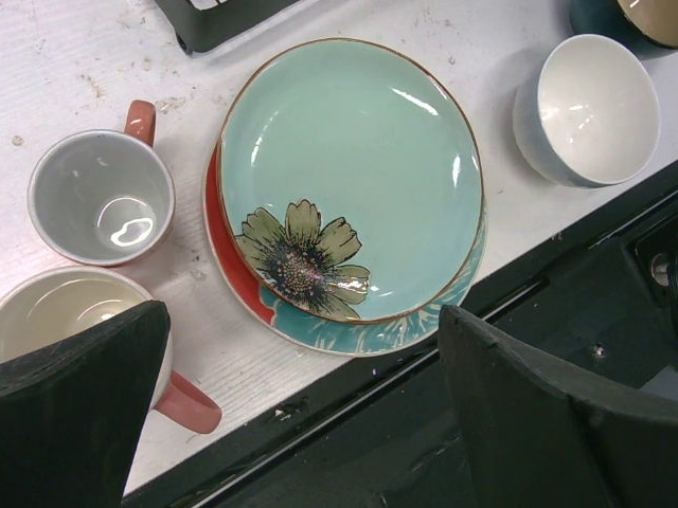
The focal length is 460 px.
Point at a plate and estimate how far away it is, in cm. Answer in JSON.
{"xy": [349, 175], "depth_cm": 33.6}
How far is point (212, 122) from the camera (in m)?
0.33
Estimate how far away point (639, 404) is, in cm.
6.8
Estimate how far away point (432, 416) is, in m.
0.36
